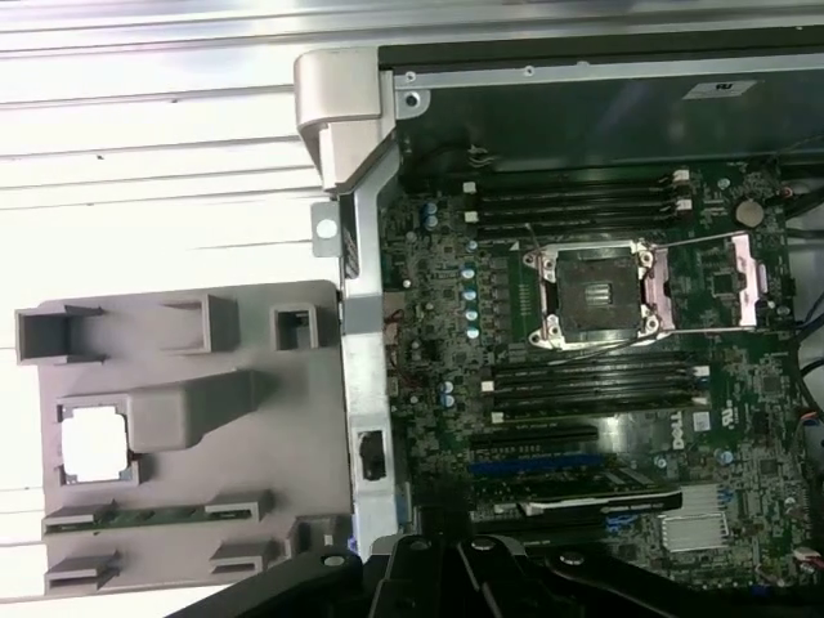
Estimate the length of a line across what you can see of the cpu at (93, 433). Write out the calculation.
Physical span ≈ 5.0 cm
Endpoints: (92, 407), (96, 480)
Apparent span = √((96 - 92)² + (480 - 407)²) = 73 px
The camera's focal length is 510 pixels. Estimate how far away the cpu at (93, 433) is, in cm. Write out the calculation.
Distance from the camera = focal length × physical span / apparent span = 510 × 5.0 / 73 = 34.9 cm
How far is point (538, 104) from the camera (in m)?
0.242
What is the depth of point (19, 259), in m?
0.370
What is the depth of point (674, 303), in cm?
36.2
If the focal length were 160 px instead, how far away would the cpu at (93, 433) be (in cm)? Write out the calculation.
Distance from the camera = focal length × physical span / apparent span = 160 × 5.0 / 73 = 11.0 cm
